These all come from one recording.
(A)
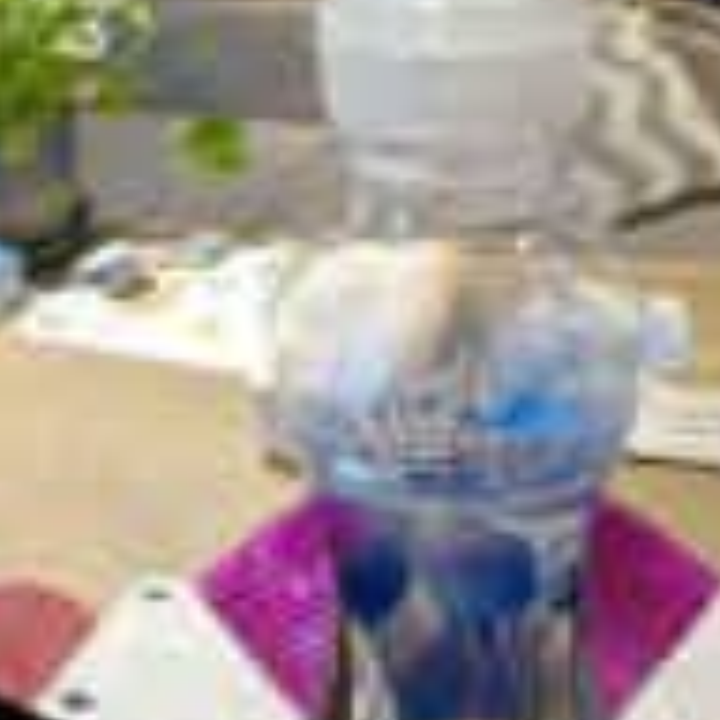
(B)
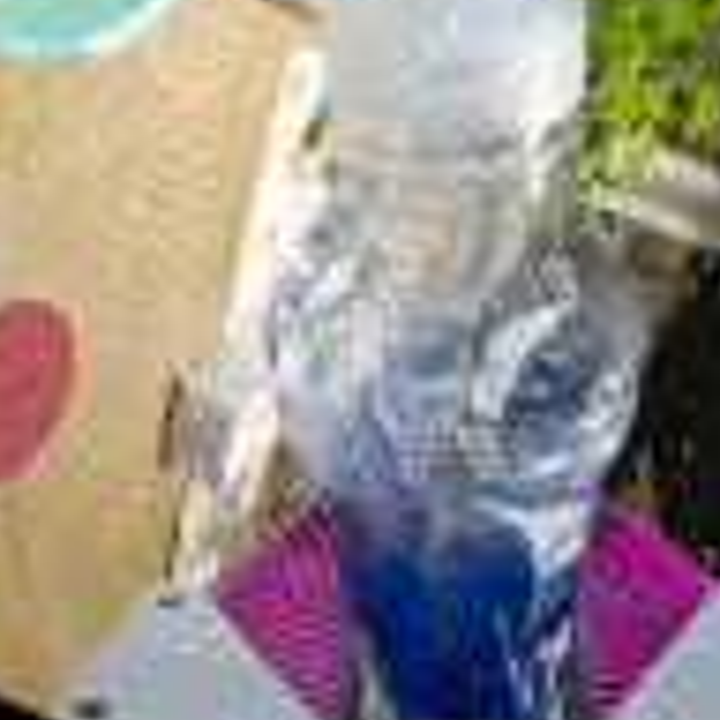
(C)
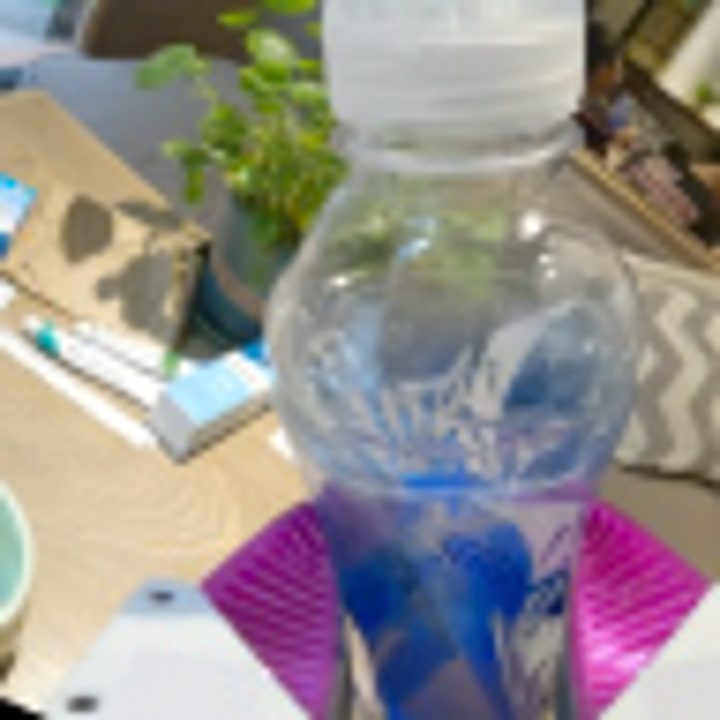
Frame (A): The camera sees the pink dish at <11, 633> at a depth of 23.0 centimetres.
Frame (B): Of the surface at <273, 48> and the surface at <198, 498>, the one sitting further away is the surface at <198, 498>.
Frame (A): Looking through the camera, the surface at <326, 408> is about 8.9 centimetres away.
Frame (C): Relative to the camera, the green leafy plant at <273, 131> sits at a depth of 45.0 centimetres.
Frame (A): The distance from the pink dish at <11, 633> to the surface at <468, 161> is 27.0 centimetres.
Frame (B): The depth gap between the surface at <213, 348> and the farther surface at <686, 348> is 539.0 centimetres.
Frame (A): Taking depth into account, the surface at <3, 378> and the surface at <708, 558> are 40.2 centimetres apart.
